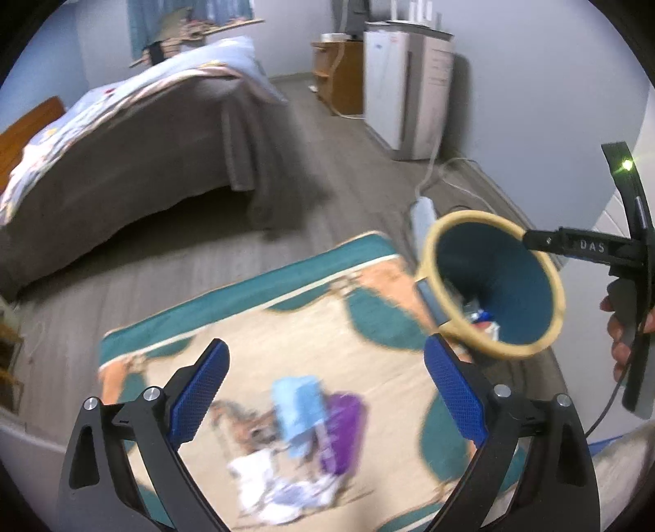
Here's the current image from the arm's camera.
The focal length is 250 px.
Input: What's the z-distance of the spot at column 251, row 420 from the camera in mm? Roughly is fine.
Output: 239 mm.
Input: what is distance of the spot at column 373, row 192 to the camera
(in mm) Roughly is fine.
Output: 837 mm.
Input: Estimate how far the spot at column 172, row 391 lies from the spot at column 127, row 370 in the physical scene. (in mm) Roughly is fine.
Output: 320 mm.
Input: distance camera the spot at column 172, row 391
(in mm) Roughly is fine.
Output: 67 mm.
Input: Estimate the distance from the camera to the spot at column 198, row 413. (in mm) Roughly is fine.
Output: 72 mm.
